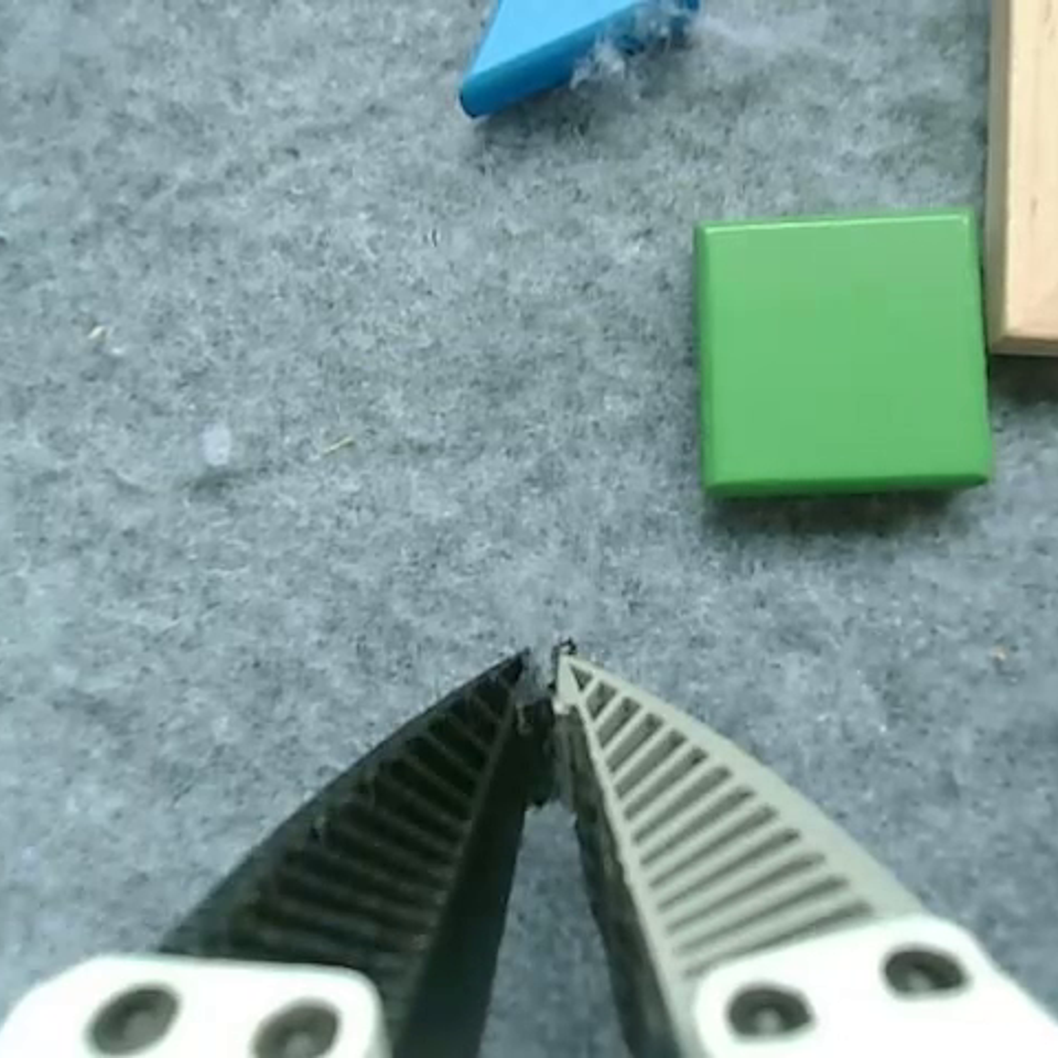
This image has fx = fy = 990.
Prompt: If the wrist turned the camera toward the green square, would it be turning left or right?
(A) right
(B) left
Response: A

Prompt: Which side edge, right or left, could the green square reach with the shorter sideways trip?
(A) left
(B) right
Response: B

